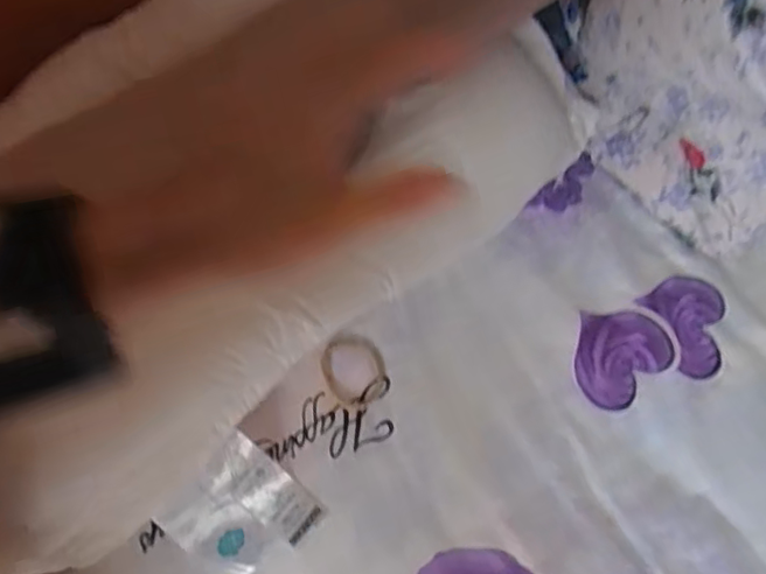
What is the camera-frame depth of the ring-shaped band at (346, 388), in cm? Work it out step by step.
Edge pixels: (354, 334), (354, 408)
Actual size parallel to the image plane ≈ 6.2 cm
Size in pixels = 408 - 334 = 74 px
Focal length ≈ 680 px
Distance = focal length · actual size / size in pixels = 680 · 6.2 / 74 = 57.0 cm
